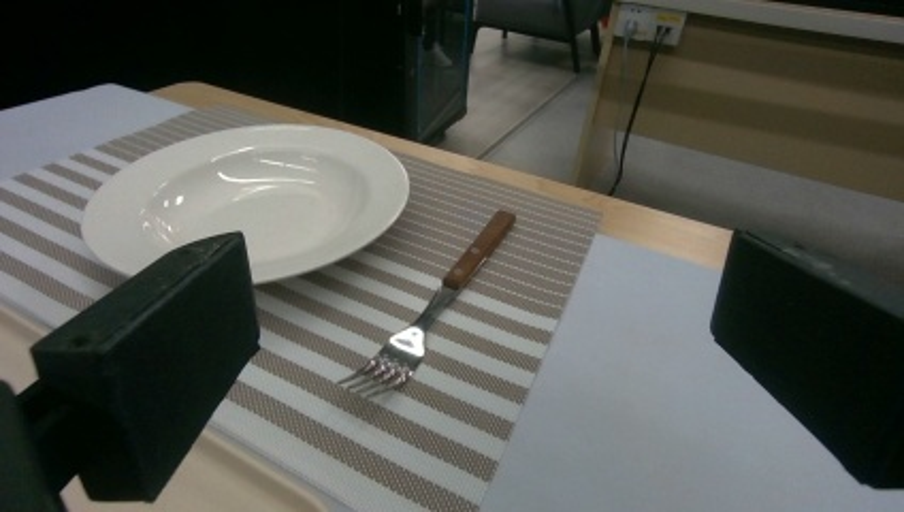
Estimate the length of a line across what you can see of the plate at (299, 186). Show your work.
Real size: about 20.5 cm
Edges: (85, 222), (407, 188)
Apparent size = sqrt((407 - 85)^2 + (222 - 188)^2) = 324 px
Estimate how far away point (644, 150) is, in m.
2.267
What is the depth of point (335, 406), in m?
0.235
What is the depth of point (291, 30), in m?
1.205
